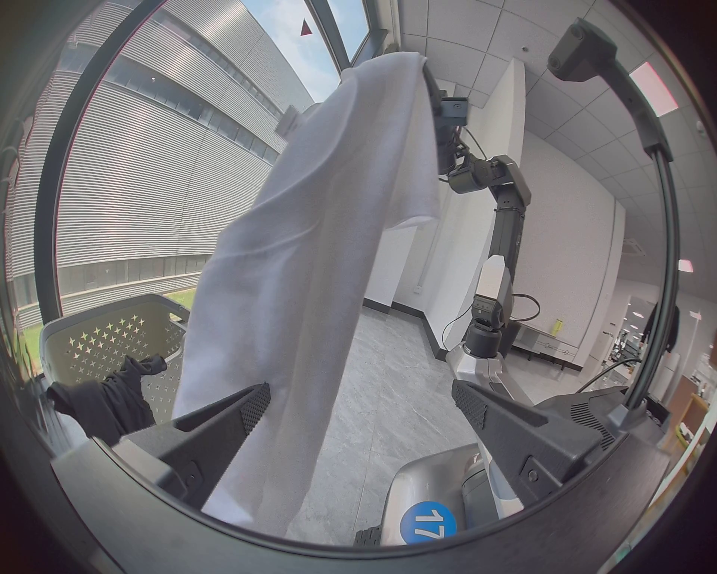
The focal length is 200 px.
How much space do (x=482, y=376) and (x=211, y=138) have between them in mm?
1224

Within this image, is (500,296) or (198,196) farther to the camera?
(198,196)

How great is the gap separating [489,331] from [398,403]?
0.633 m

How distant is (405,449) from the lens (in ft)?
1.890

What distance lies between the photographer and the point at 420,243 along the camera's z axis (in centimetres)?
211.9

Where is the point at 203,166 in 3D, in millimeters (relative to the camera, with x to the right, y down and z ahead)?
(-648, -499, 600)

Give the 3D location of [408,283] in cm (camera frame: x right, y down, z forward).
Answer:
(58.4, -2.5, 223.9)

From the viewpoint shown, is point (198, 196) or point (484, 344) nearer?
point (484, 344)

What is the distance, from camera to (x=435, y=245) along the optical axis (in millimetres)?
2082

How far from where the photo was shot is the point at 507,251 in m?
0.365

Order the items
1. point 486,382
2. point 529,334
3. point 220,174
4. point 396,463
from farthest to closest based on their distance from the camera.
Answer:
1. point 529,334
2. point 220,174
3. point 396,463
4. point 486,382

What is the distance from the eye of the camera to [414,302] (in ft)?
7.432

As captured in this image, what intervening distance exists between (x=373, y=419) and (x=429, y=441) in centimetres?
24.9

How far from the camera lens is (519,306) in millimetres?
2064

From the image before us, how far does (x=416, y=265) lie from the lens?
2175 millimetres

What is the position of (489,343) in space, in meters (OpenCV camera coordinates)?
(0.298, 0.130, 0.384)

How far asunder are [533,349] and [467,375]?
2595 mm

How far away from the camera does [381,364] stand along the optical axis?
110.7cm

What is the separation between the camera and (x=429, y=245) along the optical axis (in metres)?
2.100

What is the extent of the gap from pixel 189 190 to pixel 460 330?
68.89 inches

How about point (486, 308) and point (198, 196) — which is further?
point (198, 196)

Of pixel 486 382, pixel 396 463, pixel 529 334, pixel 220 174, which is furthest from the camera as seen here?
pixel 529 334

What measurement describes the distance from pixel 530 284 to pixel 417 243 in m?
1.601
